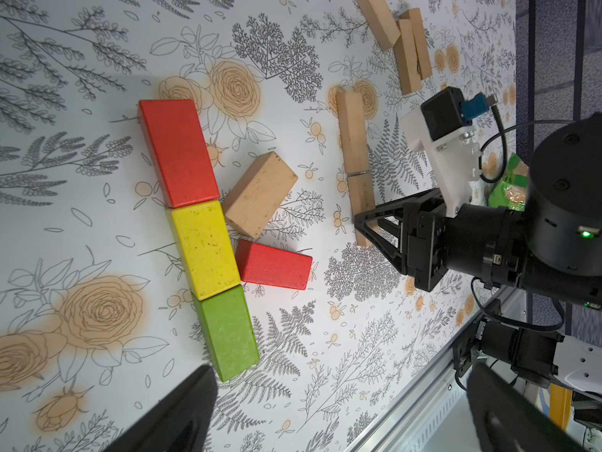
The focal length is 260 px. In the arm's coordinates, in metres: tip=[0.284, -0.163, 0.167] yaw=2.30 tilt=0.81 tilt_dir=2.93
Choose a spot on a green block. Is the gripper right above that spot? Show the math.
Green block: pixel (223, 313)
Spot straight below the gripper: (230, 301)
Offset right in the image ≈ -0.005 m
Offset up in the image ≈ -0.007 m
Image right, in the arm's axes = (cos(yaw), sin(yaw)) = (cos(2.30), sin(2.30)) = (-0.666, 0.746)
Image up, in the arm's axes = (-sin(yaw), cos(yaw)) = (-0.746, -0.666)
Move = offset right × image right + offset up × image up = -0.005 × (-0.666, 0.746) + (-0.007) × (-0.746, -0.666) = (0.009, 0.001) m
Goal = tip + move = (0.284, -0.163) + (0.009, 0.001) = (0.293, -0.162) m
Length of the move = √(0.009² + 0.001²) = 0.009 m
Lined up (within 0.02 m)? 0.009 < 0.02, so yes
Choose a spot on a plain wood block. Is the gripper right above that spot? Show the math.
Plain wood block: pixel (261, 189)
Spot straight below the gripper: (230, 301)
Offset right in the image ≈ 0.023 m
Offset up in the image ≈ 0.076 m
Image right, in the arm's axes = (cos(yaw), sin(yaw)) = (cos(2.30), sin(2.30)) = (-0.666, 0.746)
Image up, in the arm's axes = (-sin(yaw), cos(yaw)) = (-0.746, -0.666)
Move = offset right × image right + offset up × image up = 0.023 × (-0.666, 0.746) + 0.076 × (-0.746, -0.666) = (-0.072, -0.033) m
Goal = tip + move = (0.284, -0.163) + (-0.072, -0.033) = (0.212, -0.196) m
Length of the move = √((-0.072)² + (-0.033)²) = 0.079 m
Lined up (within 0.02 m)? 0.079 ≥ 0.02, so no
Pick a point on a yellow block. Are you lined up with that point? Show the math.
Yellow block: pixel (197, 222)
Spot straight below the gripper: (230, 301)
Offset right in the image ≈ -0.021 m
Offset up in the image ≈ 0.053 m
Image right, in the arm's axes = (cos(yaw), sin(yaw)) = (cos(2.30), sin(2.30)) = (-0.666, 0.746)
Image up, in the arm's axes = (-sin(yaw), cos(yaw)) = (-0.746, -0.666)
Move = offset right × image right + offset up × image up = -0.021 × (-0.666, 0.746) + 0.053 × (-0.746, -0.666) = (-0.026, -0.051) m
Goal = tip + move = (0.284, -0.163) + (-0.026, -0.051) = (0.258, -0.214) m
Length of the move = √((-0.026)² + (-0.051)²) = 0.057 m
Lined up (within 0.02 m)? 0.057 ≥ 0.02, so no
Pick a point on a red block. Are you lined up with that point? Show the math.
Red block: pixel (169, 119)
Spot straight below the gripper: (230, 301)
Offset right in the image ≈ -0.036 m
Offset up in the image ≈ 0.111 m
Image right, in the arm's axes = (cos(yaw), sin(yaw)) = (cos(2.30), sin(2.30)) = (-0.666, 0.746)
Image up, in the arm's axes = (-sin(yaw), cos(yaw)) = (-0.746, -0.666)
Move = offset right × image right + offset up × image up = -0.036 × (-0.666, 0.746) + 0.111 × (-0.746, -0.666) = (-0.059, -0.101) m
Goal = tip + move = (0.284, -0.163) + (-0.059, -0.101) = (0.225, -0.264) m
Length of the move = √((-0.059)² + (-0.101)²) = 0.117 m
Lined up (within 0.02 m)? 0.117 ≥ 0.02, so no
